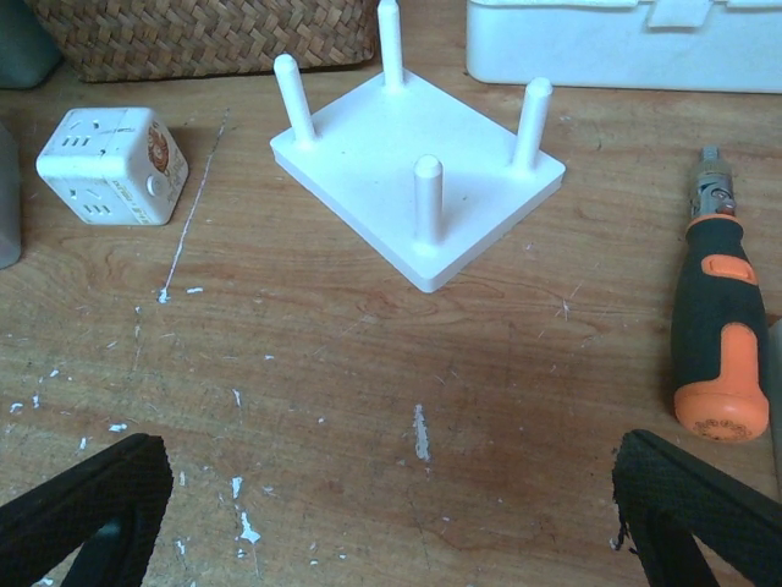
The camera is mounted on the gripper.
How far left or right of the fingertips is the screwdriver seen at (717, 321)?
A) left 14.5 cm B) right 14.5 cm
B
How far should the end effector advance along its axis to be level with the screwdriver seen at (717, 321)?
A) 20.9 cm B) 11.3 cm
B
